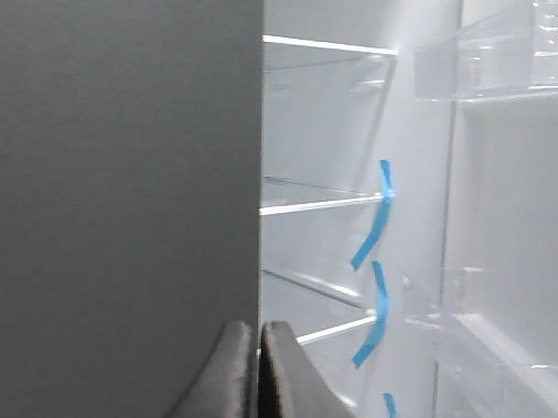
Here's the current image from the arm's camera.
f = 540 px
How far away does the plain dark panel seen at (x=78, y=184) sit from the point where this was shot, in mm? Approx. 109 millimetres
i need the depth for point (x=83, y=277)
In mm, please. Approx. 111 millimetres
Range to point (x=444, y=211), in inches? Approx. 26.5 inches
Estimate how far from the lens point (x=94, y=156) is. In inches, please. Approx. 4.3 inches
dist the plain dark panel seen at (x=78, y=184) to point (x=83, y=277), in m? Approx. 0.019 metres
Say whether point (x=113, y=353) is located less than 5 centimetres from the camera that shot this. Nope
